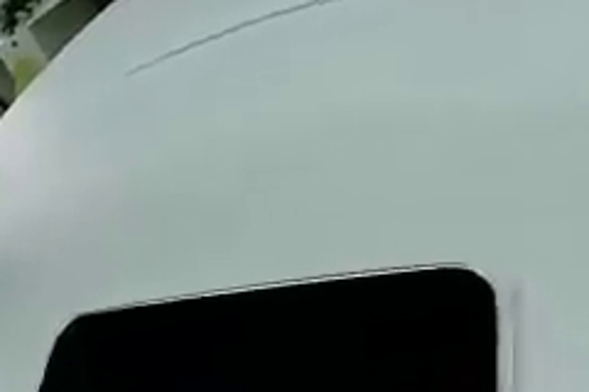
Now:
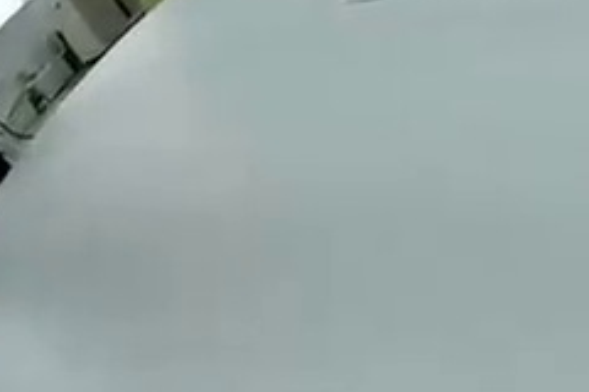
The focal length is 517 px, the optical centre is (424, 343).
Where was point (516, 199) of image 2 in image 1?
[161, 155]
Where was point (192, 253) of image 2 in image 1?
[15, 240]
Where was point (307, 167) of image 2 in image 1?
[74, 176]
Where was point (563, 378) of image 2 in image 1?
[156, 228]
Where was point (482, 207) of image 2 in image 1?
[144, 165]
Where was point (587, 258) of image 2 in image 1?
[184, 170]
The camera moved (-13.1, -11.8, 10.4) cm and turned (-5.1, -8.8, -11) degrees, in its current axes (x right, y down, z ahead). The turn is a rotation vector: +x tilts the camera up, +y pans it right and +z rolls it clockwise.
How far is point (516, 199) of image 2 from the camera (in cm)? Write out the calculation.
Match in image 1: (161, 155)
Lens distortion: too large to triangulate
Depth by eye ≈ 18.9 cm
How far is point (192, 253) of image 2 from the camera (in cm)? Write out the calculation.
Match in image 1: (15, 240)
Lens distortion: too large to triangulate
Depth by eye ≈ 22.6 cm
